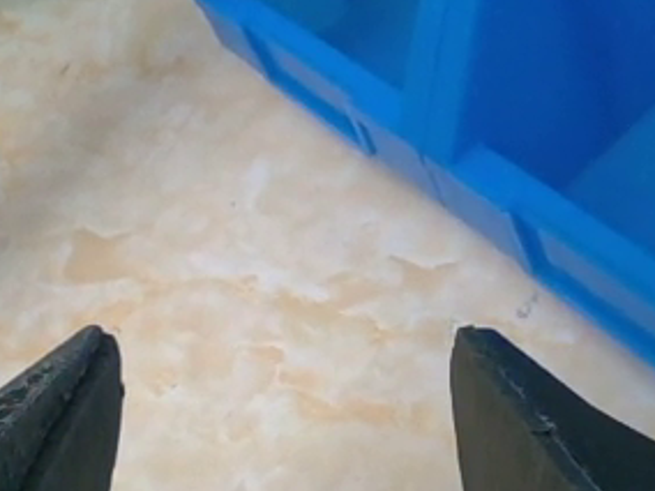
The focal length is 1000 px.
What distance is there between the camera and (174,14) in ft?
1.674

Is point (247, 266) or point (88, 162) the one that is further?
point (88, 162)

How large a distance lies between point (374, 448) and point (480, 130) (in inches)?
4.30

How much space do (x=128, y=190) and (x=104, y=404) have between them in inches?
12.44

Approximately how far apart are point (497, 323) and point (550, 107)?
75 millimetres

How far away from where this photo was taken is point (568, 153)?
1.145 ft

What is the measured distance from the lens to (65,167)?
47.1 centimetres

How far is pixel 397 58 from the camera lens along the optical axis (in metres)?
0.429

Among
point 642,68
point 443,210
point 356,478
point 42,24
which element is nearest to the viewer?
point 356,478

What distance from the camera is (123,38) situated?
20.19 inches

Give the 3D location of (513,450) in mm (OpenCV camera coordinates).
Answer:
(20, 22, 108)

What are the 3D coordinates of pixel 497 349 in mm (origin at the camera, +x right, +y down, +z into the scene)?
(22, 13, 131)

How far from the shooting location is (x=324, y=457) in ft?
1.101

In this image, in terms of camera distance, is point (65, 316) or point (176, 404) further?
point (65, 316)

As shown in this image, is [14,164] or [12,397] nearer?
[12,397]

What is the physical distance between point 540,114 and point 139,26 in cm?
26.2

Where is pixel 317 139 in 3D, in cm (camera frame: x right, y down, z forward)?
(-0.4, -4.5, 42.2)

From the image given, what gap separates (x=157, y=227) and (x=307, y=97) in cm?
8.7

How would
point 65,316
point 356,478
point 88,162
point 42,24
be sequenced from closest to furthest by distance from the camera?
point 356,478 < point 65,316 < point 88,162 < point 42,24

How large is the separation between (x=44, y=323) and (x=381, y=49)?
0.609ft

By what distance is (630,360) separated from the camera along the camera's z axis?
0.318 meters

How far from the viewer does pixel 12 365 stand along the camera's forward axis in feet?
1.343

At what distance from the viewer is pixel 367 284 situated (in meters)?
0.370
